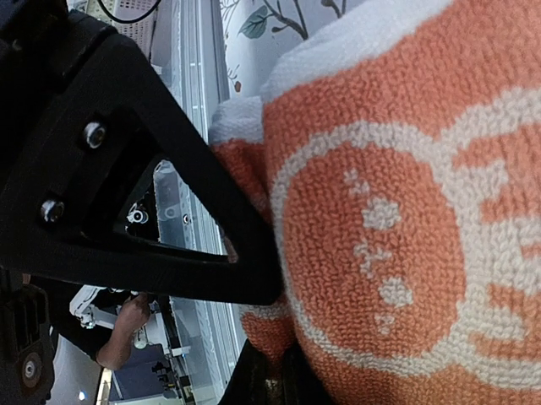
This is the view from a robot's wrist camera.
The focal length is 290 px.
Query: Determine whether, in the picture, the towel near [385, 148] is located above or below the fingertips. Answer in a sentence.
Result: In the picture, the towel near [385, 148] is above the fingertips.
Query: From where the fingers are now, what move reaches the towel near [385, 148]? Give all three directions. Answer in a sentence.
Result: The fingertips need to go 18 mm right, 75 mm up and 16 mm back.
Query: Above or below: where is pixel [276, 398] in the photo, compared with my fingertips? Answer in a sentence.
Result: Pixel [276, 398] appears below the fingertips in the photo.
